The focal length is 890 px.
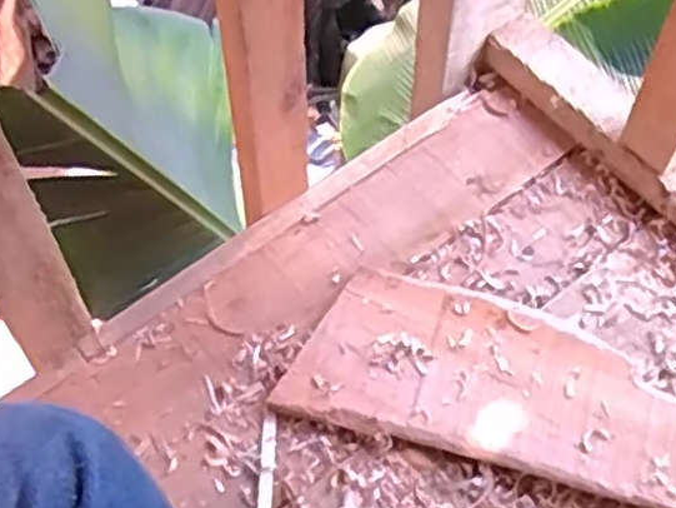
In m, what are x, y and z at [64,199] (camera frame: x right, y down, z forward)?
(-0.319, -0.063, 1.039)

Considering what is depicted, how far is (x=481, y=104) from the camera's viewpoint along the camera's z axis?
759mm

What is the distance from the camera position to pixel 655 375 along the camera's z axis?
2.048 ft

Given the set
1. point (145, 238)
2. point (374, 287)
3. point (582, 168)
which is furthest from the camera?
point (145, 238)

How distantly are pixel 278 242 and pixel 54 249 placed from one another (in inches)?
7.25

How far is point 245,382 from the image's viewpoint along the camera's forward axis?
62.9cm

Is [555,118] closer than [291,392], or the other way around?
[291,392]

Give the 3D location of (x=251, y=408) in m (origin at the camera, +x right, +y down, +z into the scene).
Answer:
(-0.060, 0.108, 0.619)

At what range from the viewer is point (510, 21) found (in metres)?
0.766

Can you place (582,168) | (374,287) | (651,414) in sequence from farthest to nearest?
(582,168) > (374,287) > (651,414)

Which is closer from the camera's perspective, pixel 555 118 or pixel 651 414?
pixel 651 414

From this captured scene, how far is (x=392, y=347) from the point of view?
620 mm

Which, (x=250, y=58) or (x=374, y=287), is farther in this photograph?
(x=374, y=287)

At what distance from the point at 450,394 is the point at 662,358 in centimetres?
16.0

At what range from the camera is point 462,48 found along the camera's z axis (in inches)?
29.38

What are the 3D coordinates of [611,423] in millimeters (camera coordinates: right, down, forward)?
(177, 110, 574)

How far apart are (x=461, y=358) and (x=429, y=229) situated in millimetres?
123

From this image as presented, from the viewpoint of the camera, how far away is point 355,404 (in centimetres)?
60.0

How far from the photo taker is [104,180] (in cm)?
103.4

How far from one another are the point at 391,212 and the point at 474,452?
0.688 feet

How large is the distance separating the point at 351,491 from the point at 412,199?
9.48 inches

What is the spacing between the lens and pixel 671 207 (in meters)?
0.666

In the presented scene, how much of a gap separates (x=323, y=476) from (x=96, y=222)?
613mm
